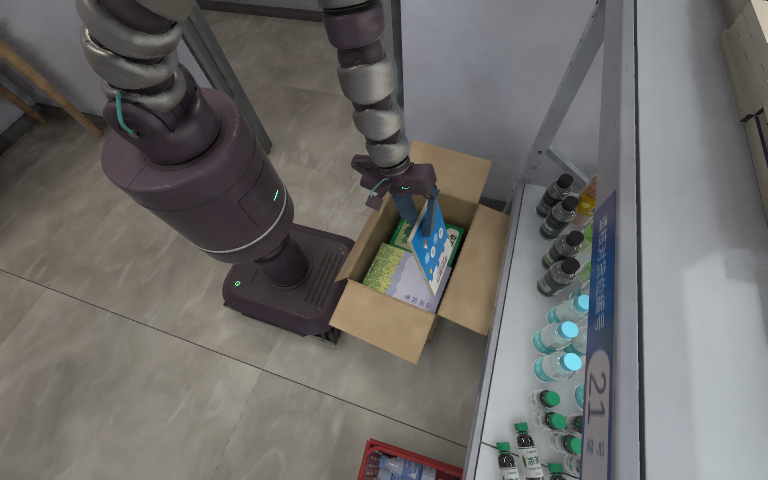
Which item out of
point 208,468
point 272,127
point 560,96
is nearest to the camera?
point 560,96

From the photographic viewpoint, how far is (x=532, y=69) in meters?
0.943

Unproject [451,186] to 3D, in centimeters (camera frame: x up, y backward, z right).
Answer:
(18.2, -110.1, 22.9)

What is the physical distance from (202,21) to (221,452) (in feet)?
5.376

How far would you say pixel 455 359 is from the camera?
1.267m

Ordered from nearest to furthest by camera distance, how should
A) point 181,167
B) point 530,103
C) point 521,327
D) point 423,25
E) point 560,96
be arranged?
point 181,167, point 560,96, point 521,327, point 423,25, point 530,103

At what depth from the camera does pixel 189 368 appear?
1336 mm

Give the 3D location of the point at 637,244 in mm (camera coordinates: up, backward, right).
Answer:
(-4, -299, 234)

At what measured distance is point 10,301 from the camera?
1.551 meters

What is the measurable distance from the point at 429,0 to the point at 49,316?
2041 mm

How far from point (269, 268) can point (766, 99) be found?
1114 millimetres

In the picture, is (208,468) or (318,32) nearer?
(208,468)

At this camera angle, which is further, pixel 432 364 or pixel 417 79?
pixel 432 364

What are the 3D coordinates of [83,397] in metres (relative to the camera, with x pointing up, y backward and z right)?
(-0.640, -1.317, -1.220)

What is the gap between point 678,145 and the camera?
1.116 ft

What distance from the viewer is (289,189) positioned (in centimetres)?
172.6

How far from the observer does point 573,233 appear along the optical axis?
29.84 inches

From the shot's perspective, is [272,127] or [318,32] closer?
[272,127]

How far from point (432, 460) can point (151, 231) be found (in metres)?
1.673

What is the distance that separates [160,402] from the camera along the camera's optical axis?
1284mm

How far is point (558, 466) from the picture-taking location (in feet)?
2.183

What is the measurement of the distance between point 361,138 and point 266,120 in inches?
24.67

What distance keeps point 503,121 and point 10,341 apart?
2288 mm
